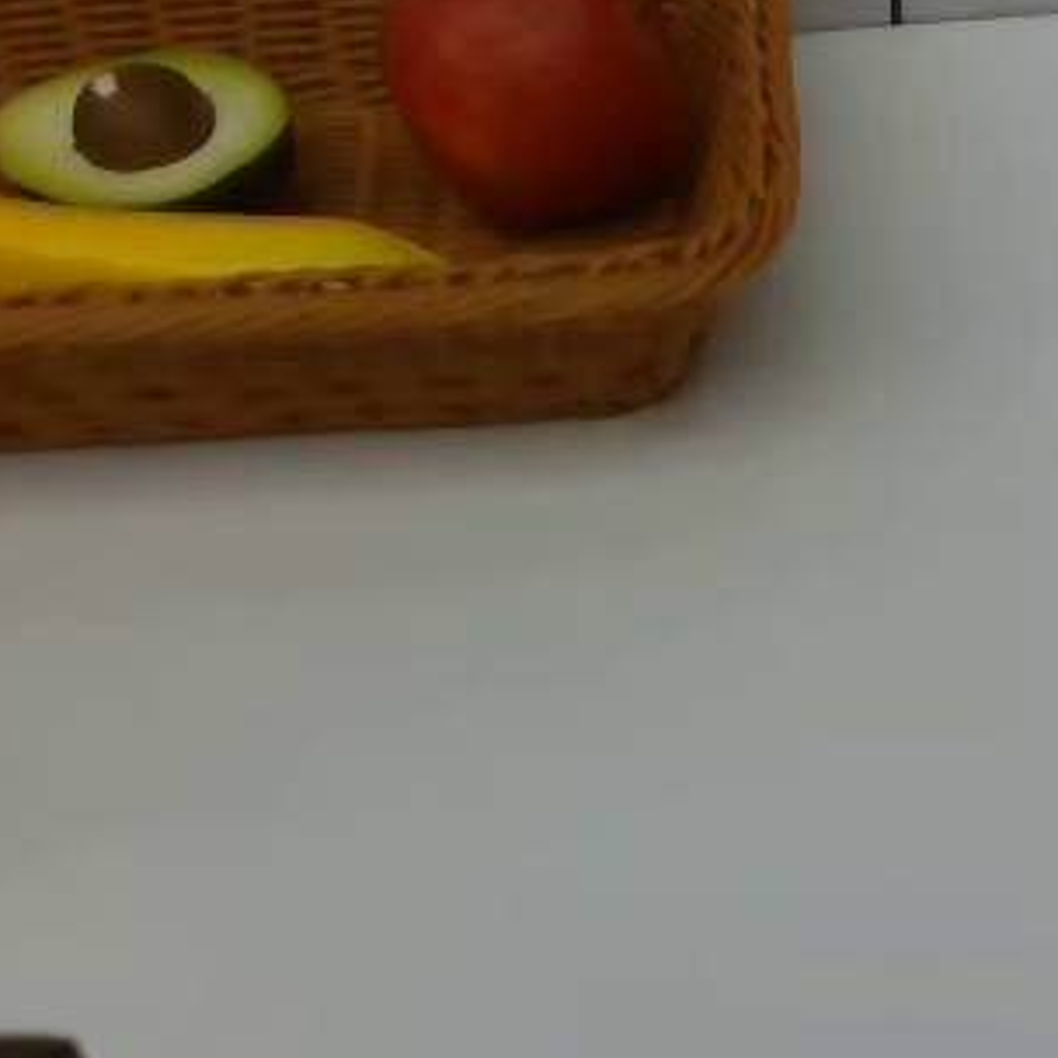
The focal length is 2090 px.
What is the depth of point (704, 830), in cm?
46.4
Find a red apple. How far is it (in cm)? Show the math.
Position in the image: (534, 81)
Opposite edges: (415, 134), (639, 14)
Span in pixels = √((639 - 415)² + (134 - 14)²) = 254 px
True span ≈ 6.6 cm
Distance = focal length × true span / span in pixels = 2090 × 6.6 / 254 = 54.3 cm
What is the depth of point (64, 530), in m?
0.54
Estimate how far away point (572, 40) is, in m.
0.53
